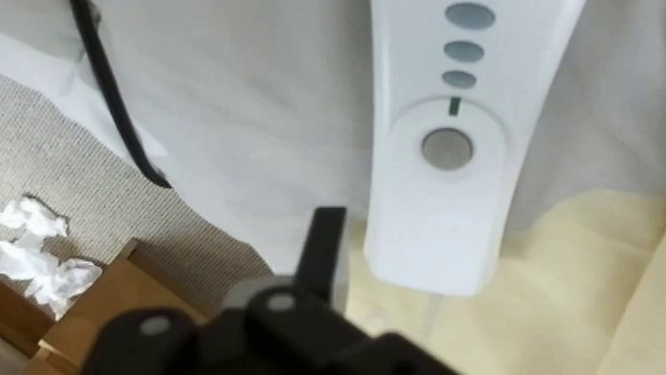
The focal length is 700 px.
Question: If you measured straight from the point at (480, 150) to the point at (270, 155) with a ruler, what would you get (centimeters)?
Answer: 7.4

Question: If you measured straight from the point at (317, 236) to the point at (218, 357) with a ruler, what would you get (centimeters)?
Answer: 3.6

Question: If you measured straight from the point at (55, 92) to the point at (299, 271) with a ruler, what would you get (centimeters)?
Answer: 17.1

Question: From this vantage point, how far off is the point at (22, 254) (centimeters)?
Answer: 128.9

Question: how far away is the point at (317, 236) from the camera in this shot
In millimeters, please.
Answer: 141

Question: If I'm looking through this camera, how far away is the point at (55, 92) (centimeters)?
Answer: 26.3

